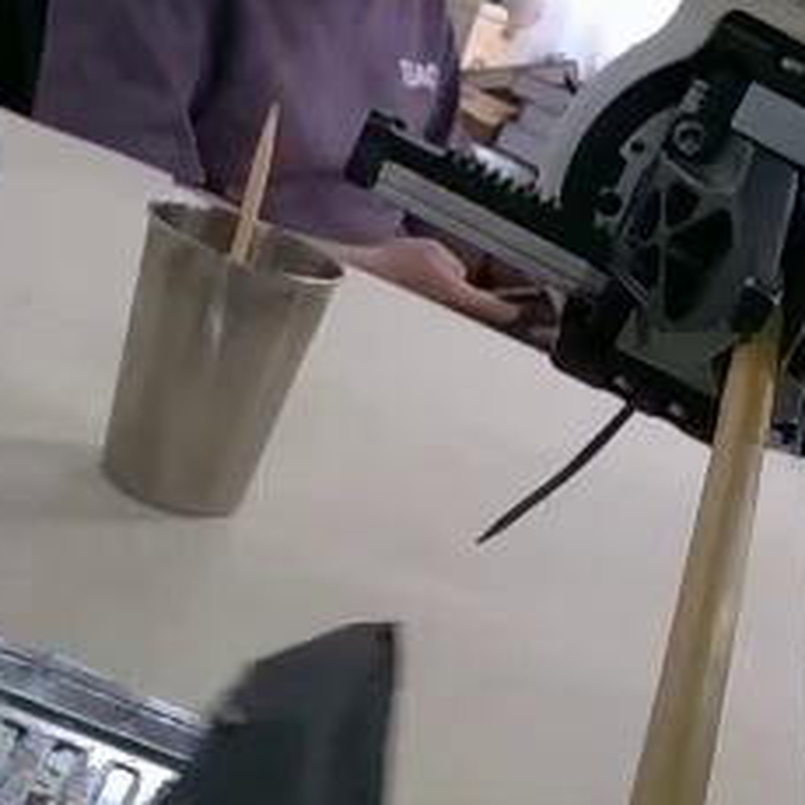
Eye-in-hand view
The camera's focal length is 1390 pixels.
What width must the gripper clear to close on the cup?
0.051 meters
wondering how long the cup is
0.080 meters
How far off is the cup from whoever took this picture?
0.425 meters
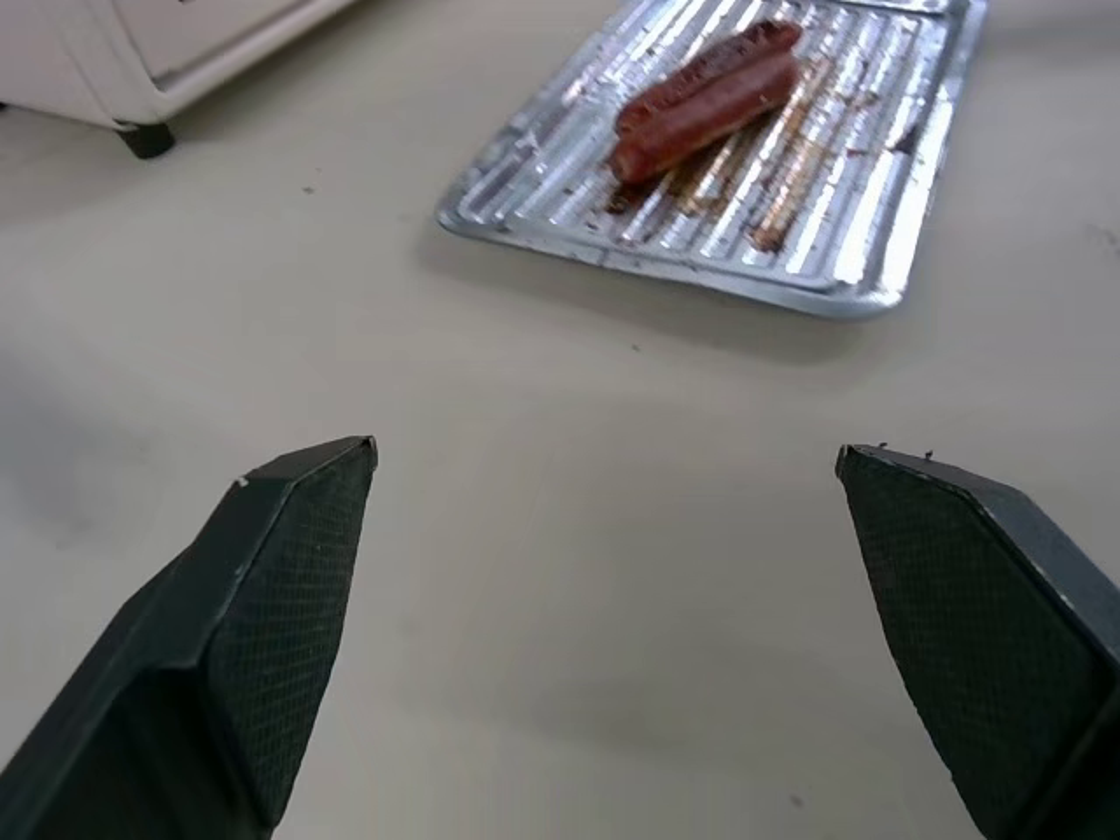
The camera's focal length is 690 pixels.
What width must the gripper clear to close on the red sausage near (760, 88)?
0.018 meters
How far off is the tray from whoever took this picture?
0.243 meters
